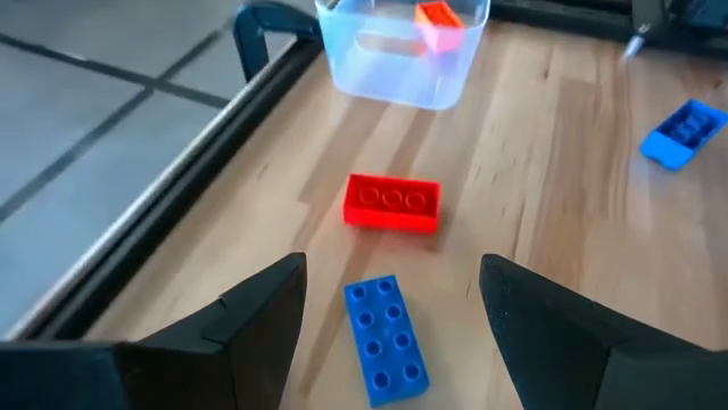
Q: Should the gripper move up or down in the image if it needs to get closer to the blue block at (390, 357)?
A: Down.
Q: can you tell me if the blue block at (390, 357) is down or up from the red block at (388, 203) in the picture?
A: Down.
